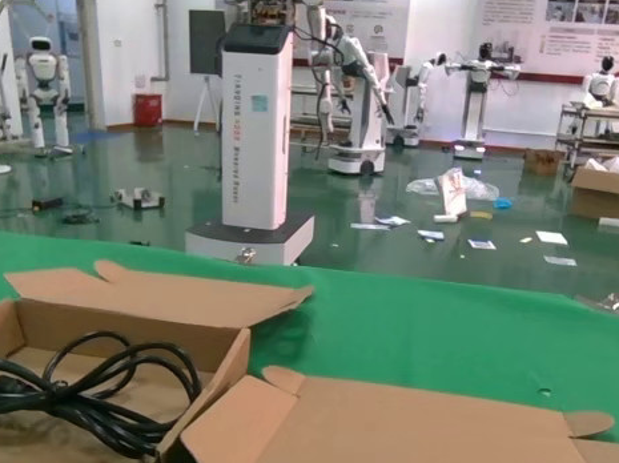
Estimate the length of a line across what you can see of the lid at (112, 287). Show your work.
Actual size ≈ 31.1 cm
Endpoints: (5, 274), (288, 310)
Size in the image = √((288 - 5)² + (310 - 274)²) = 285 px
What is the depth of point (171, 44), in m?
6.93
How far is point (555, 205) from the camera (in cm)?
488.0
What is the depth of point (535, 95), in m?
6.53
